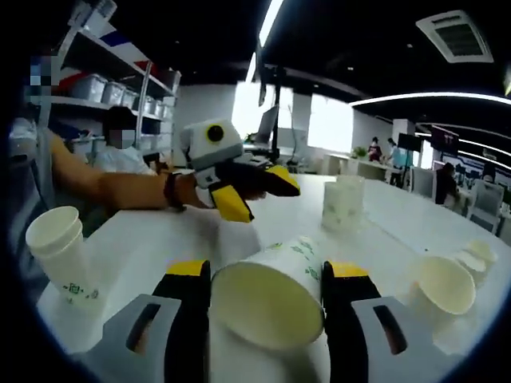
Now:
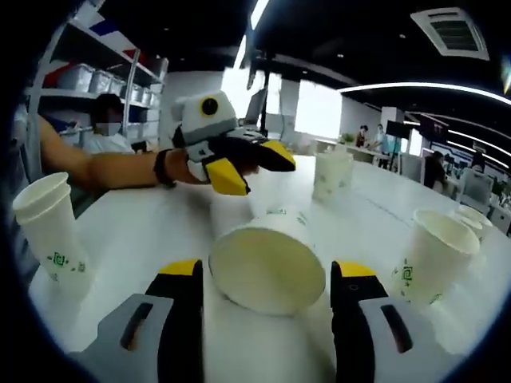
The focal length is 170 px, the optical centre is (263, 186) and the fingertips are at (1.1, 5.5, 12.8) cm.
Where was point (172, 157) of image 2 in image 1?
[182, 182]
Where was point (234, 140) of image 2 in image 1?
[240, 166]
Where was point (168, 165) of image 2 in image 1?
[177, 189]
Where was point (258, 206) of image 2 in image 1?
[262, 234]
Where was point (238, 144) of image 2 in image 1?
[244, 171]
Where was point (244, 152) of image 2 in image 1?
[250, 178]
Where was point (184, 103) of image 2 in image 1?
[191, 130]
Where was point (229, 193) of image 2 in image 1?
[234, 220]
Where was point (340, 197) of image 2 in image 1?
[350, 226]
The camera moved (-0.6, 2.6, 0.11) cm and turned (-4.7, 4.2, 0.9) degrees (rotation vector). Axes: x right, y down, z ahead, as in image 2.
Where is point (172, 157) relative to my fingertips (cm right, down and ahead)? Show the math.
In image 1: (182, 182)
Lens distortion: too large to triangulate
Estimated depth: about 26.0 cm
Right of the camera: about -15.7 cm
Down from the camera: about -5.0 cm
Offset = (right, down, depth) - fingertips = (-15.7, -5.0, 26.0) - (1.1, 5.5, 12.8) = (-16.8, -10.5, 13.2) cm
Between the fingers? no
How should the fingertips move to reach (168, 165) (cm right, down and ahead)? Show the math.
In image 1: (177, 189)
Lens distortion: too large to triangulate
Estimated depth: about 26.4 cm
Right of the camera: about -16.9 cm
Down from the camera: about -3.7 cm
Offset = (right, down, depth) - fingertips = (-16.9, -3.7, 26.4) - (1.1, 5.5, 12.8) = (-18.0, -9.2, 13.6) cm
Between the fingers? no
